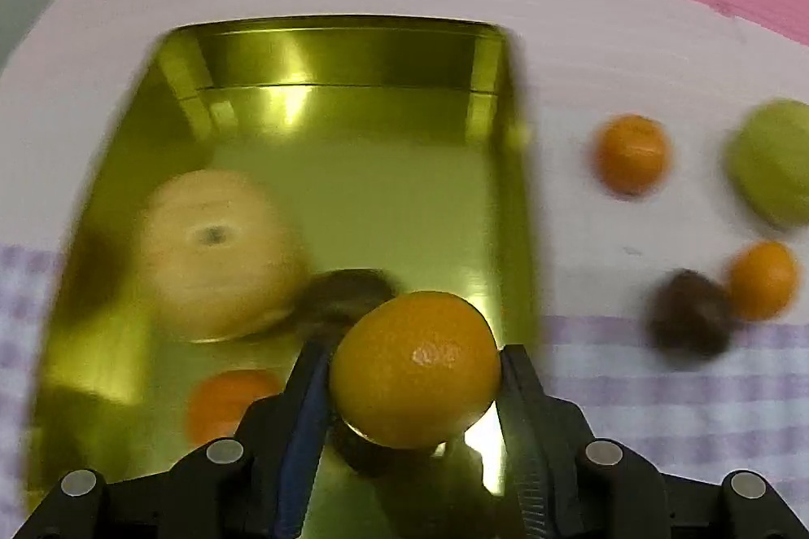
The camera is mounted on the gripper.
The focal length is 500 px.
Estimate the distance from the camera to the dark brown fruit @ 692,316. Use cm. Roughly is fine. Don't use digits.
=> seventeen centimetres
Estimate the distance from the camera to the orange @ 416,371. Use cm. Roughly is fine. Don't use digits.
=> ten centimetres
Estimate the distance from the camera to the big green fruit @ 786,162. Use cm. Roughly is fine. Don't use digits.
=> nineteen centimetres
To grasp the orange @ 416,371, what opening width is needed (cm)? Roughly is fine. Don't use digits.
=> four centimetres
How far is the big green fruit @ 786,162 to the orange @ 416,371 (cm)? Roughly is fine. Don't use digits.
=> twenty-one centimetres
